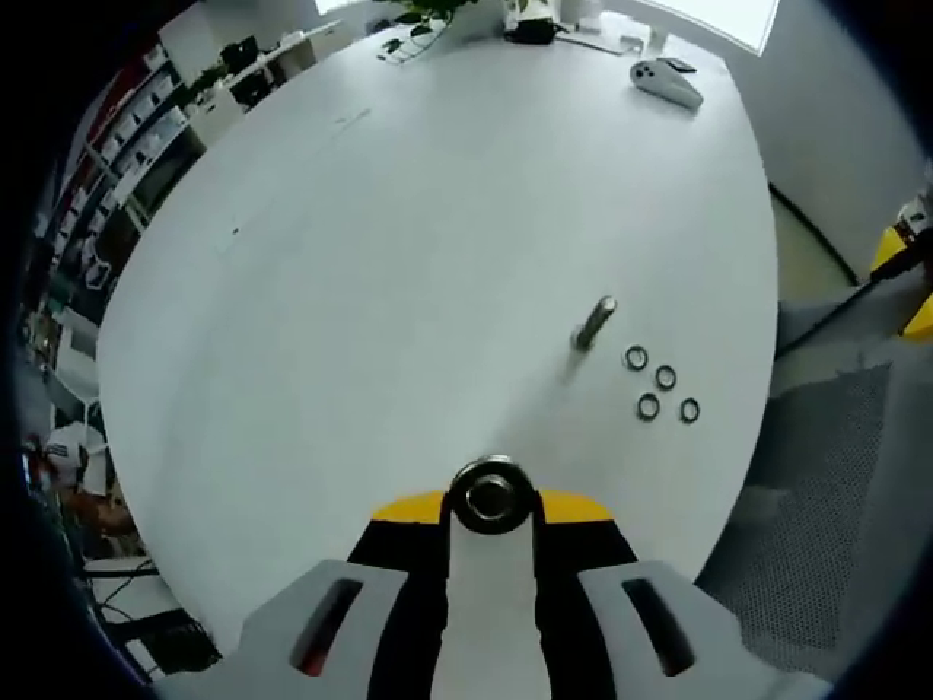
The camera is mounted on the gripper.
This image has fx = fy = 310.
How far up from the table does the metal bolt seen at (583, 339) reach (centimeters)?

~6.2 centimetres.

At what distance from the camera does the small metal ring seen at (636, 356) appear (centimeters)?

~20.1 centimetres.

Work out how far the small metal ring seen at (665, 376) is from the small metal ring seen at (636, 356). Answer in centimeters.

~2.7 centimetres.

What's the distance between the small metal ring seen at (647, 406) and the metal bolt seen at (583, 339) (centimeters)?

~6.6 centimetres.

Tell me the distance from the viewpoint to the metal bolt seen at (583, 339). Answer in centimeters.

~19.3 centimetres.

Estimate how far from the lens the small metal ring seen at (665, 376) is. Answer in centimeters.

~19.5 centimetres.

